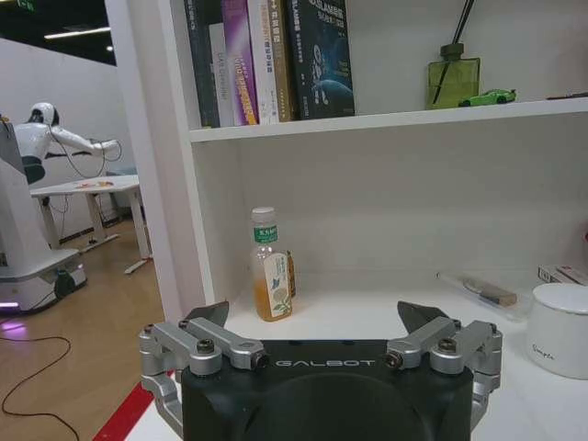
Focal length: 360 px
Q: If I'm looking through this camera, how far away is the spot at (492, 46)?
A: 66 centimeters
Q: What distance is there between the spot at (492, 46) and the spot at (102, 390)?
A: 189 centimeters
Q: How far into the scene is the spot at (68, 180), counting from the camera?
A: 407 centimeters
